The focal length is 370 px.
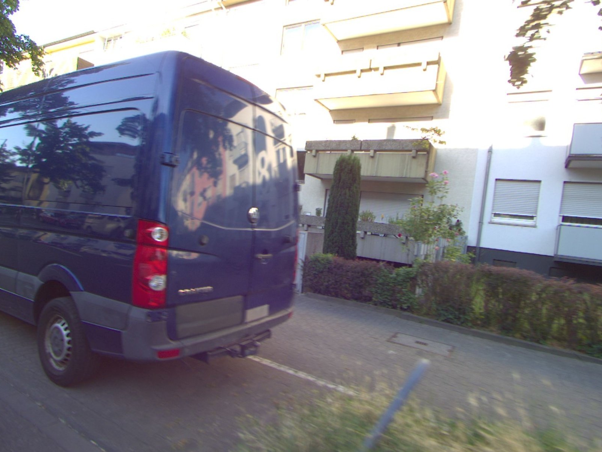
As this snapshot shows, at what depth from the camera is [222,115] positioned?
2841 millimetres

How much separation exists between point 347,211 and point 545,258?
6689 mm

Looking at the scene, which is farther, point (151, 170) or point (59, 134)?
point (59, 134)

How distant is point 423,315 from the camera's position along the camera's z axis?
654 cm

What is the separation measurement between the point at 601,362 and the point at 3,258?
7.17 meters

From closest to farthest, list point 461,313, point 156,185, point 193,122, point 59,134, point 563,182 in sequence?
point 156,185 → point 193,122 → point 59,134 → point 461,313 → point 563,182

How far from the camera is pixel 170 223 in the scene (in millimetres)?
2466

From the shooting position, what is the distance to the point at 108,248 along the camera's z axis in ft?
8.52

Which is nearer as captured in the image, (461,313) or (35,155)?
(35,155)

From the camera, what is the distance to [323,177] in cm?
1517

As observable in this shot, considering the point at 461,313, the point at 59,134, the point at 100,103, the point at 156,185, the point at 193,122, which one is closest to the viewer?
the point at 156,185

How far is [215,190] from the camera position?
2.76m

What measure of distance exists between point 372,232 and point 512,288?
24.2ft

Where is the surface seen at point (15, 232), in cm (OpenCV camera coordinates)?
(-261, 6, 332)

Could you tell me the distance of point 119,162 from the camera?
2.66m

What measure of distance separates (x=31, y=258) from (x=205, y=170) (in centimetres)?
180

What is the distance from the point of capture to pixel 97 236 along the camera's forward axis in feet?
8.81

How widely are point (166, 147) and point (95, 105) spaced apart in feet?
3.10

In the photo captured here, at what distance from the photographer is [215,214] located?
276 cm

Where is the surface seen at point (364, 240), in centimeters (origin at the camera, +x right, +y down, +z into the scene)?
(222, 51, 1309)

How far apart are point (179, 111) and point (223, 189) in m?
0.62

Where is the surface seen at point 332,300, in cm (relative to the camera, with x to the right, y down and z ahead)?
(59, 139, 716)

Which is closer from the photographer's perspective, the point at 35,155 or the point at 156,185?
the point at 156,185
